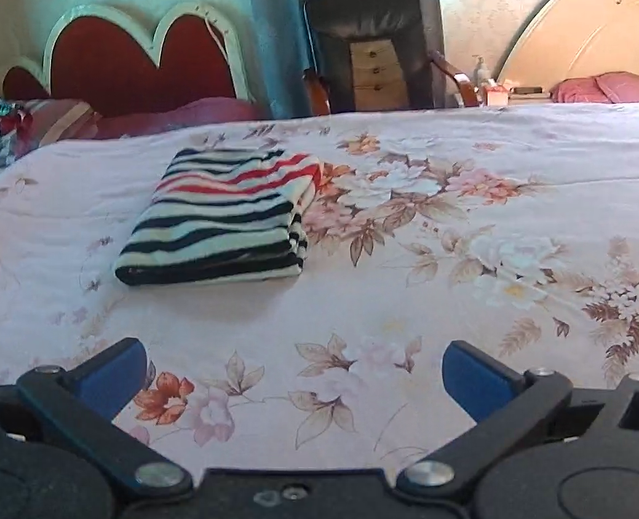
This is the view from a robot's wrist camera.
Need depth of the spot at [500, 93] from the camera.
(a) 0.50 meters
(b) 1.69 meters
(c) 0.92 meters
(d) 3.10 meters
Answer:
b
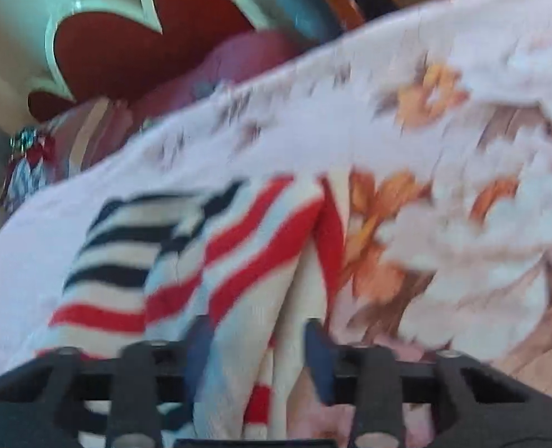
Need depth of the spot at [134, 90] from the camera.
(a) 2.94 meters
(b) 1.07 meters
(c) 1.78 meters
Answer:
c
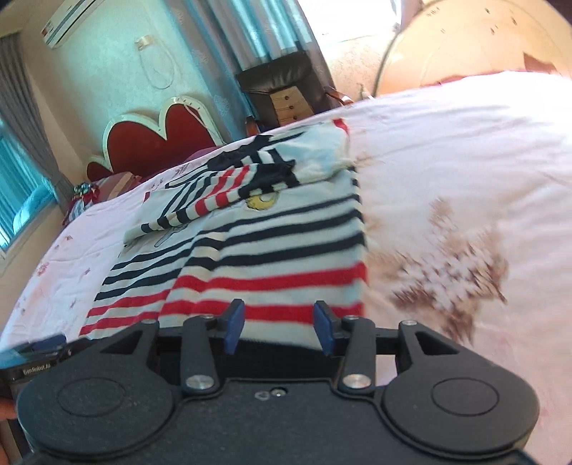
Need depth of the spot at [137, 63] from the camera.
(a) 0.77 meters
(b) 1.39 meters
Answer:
b
